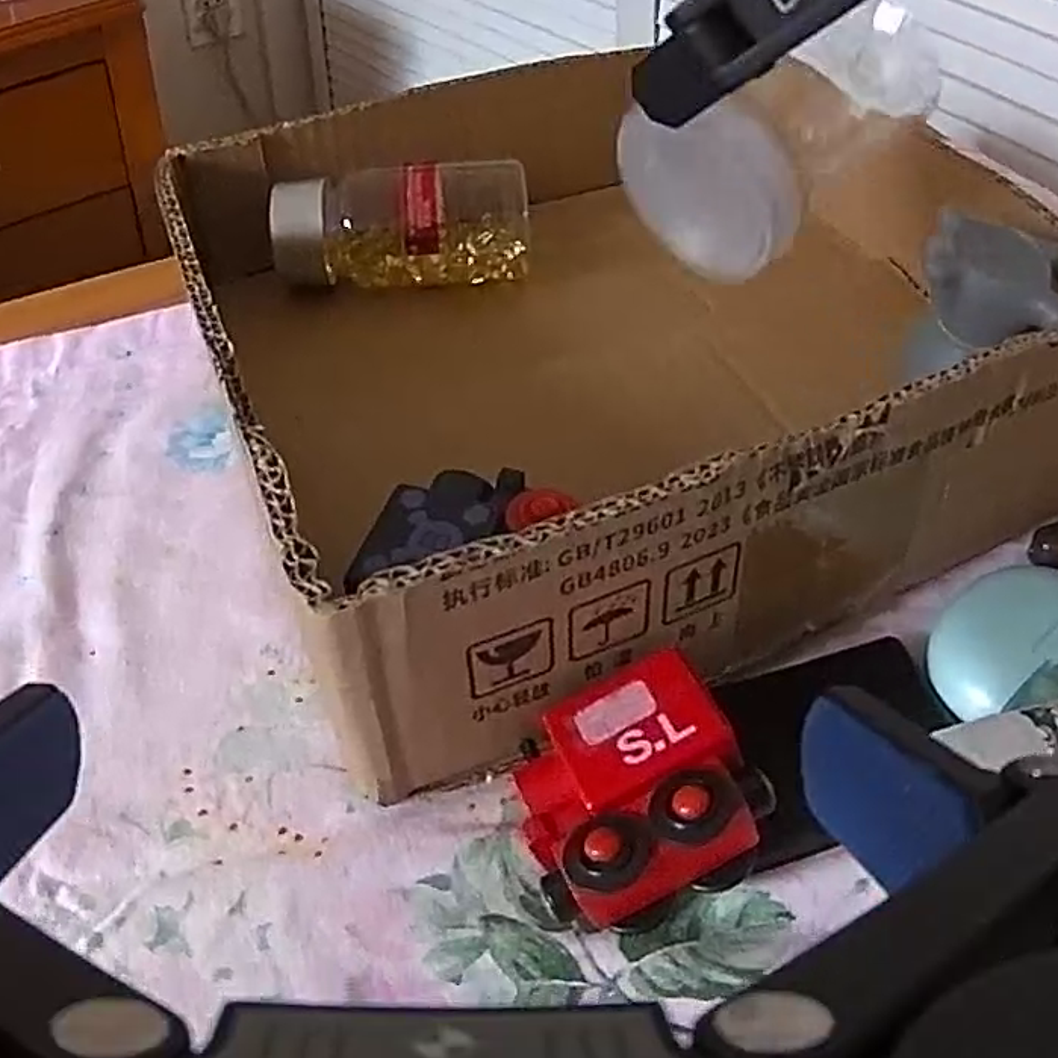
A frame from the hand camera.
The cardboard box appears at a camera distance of 23.6 cm.
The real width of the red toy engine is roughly 5.0 cm.
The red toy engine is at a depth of 22.9 cm.
